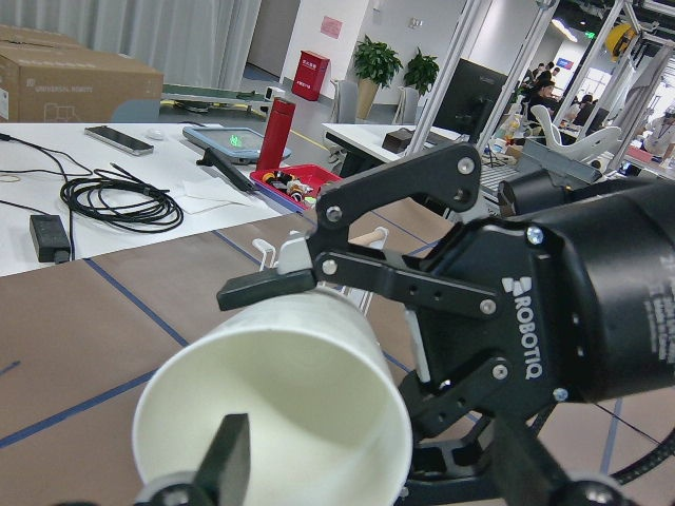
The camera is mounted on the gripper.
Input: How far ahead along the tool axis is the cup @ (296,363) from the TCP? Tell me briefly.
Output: Roughly 0.067 m ahead of the tips.
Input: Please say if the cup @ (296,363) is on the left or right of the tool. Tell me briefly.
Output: Hmm, left.
